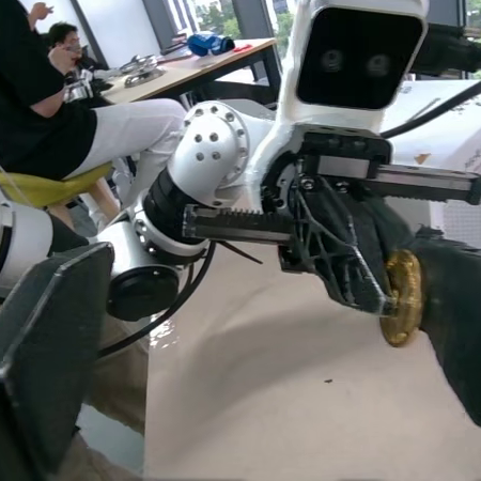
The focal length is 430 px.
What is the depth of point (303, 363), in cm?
35.7
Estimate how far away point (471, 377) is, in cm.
7.5
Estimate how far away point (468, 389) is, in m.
0.076
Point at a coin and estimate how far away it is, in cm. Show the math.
Pixel: (401, 295)
Opposite edges: (398, 347), (409, 250)
Size in pixels = √((409 - 398)² + (347 - 250)²) = 98 px
Physical size ≈ 2.2 cm
Distance from the camera = focal length × physical size / size in pixels = 430 × 2.2 / 98 = 9.7 cm
